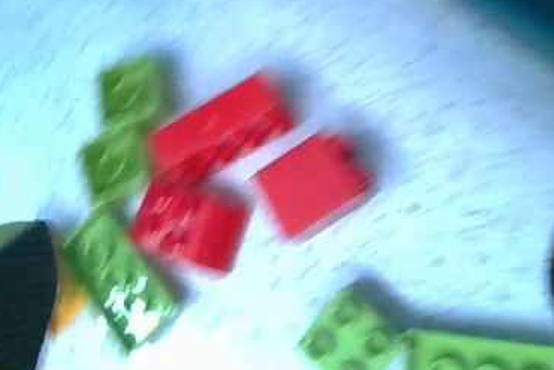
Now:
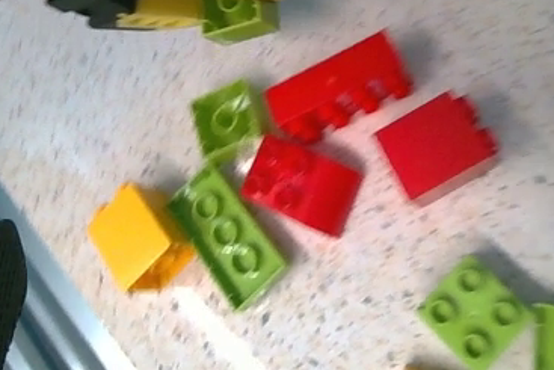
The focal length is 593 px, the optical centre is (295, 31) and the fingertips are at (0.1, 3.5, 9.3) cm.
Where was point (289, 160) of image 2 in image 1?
[176, 202]
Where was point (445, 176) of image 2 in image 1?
[325, 211]
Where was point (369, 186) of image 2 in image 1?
[254, 222]
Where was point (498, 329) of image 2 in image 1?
[371, 359]
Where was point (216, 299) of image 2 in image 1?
[110, 344]
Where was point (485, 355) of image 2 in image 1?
out of view
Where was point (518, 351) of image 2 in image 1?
out of view
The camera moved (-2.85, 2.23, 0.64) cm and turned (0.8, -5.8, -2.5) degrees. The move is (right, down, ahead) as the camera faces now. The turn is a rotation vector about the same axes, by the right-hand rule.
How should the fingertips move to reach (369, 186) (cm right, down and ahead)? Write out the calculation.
In image 1: (254, 222)
Lens distortion: small
With the camera's turn undone = (254, 222) rotated by (-0.8, 5.8, 2.5) degrees = (306, 230)
Shift in x = 306 − 369 = -63 px
Pixels from centre = 306 − 295 = 11 px
Depth = (focal length × move right − pixels from centre × move ahead) / shift = (593 × (-2.85) − 11 × 0.64) / (-63) = (-1690.05 − 7.04) / (-63) = -1697.09 / (-63) = 26.9 cm
Right of the camera = (x − centre x) × depth / focal length = (369 − 295) × 26.9 / 593 = 3.4 cm
Down from the camera = (y − centre y) × depth / focal length = (186 − 31) × 26.9 / 593 = 7.0 cm
From the fingertips = (right, down, depth) − fingertips = (3.4, 7.0, 26.9) − (0.1, 3.5, 9.3) = (3.3, 3.5, 17.6) cm
Between the fingers? no
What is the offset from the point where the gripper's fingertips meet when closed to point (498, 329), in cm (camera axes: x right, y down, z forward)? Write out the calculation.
In image 1: (371, 359)
Lens distortion: small
With the camera's turn undone = (371, 359) rotated by (-0.8, 5.8, 2.5) degrees = (419, 380)
Shift in x = 419 − 498 = -79 px
Pixels from centre = 419 − 295 = 124 px
Depth = (focal length × move right − pixels from centre × move ahead) / shift = (593 × (-2.85) − 124 × 0.64) / (-79) = (-1690.05 − 79.36) / (-79) = -1769.41 / (-79) = 22.4 cm
Right of the camera ≈ 7.8 cm
Down from the camera ≈ 11.4 cm
From the fingertips = (right, down, depth) − fingertips = (7.8, 11.4, 22.4) − (0.1, 3.5, 9.3) = (7.7, 7.9, 13.1) cm
Between the fingers? no
